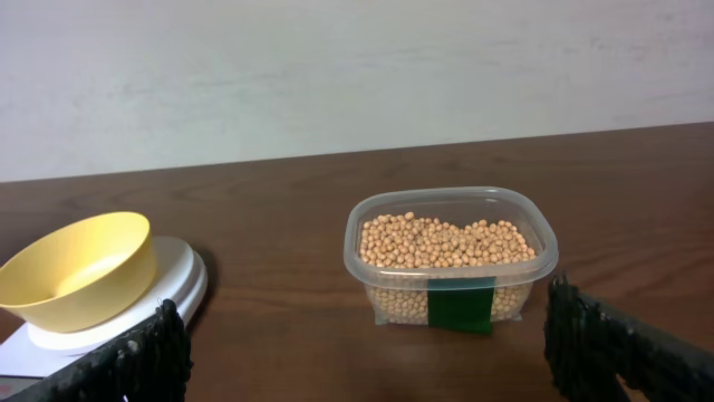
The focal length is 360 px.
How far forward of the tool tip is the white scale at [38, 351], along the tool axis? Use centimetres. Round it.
14 centimetres
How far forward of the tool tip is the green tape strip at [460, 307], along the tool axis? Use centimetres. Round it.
14 centimetres
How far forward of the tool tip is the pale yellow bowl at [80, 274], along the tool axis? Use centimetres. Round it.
20 centimetres
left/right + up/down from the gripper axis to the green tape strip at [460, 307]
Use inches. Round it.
3 inches right, 5 inches down
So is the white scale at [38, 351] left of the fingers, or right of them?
left
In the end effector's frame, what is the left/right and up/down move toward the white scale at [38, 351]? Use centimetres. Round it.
26 centimetres left, 16 centimetres down
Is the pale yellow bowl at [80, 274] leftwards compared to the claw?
yep
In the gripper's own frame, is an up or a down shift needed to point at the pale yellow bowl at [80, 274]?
down
